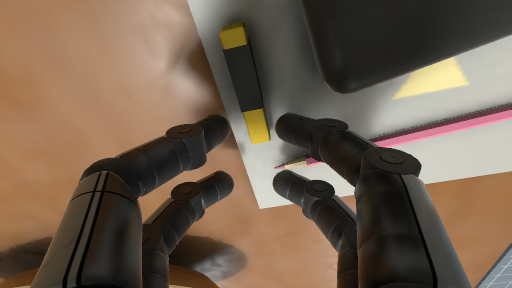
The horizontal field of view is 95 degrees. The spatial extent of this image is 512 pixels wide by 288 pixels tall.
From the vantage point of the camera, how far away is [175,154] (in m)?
0.09

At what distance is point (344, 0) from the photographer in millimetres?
82

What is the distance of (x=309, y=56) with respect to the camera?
0.403 feet

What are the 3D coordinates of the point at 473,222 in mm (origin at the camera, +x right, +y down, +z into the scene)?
(213, 77, 230)

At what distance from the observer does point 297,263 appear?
27.7 centimetres

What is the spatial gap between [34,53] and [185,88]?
8.1cm

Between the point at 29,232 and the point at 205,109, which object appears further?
the point at 29,232

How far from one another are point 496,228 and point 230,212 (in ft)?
0.88

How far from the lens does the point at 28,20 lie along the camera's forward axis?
0.12 m

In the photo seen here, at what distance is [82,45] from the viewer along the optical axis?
126mm

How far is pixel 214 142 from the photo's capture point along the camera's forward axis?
0.11 m

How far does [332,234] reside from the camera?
104mm

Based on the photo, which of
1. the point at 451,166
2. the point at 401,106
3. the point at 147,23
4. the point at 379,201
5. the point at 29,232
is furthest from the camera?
the point at 29,232

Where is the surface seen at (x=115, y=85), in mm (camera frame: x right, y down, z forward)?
(-84, -35, 140)

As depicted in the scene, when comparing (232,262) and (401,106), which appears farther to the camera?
(232,262)

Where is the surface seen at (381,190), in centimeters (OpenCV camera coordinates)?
(3.4, 1.3, 6.4)

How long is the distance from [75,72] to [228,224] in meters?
0.17

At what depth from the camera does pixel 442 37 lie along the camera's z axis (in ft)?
0.29

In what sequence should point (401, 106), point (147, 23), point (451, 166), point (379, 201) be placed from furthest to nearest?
1. point (451, 166)
2. point (401, 106)
3. point (147, 23)
4. point (379, 201)

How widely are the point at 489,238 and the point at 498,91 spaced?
20.2 cm

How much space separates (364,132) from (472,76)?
0.204 feet

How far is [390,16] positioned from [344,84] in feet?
0.09
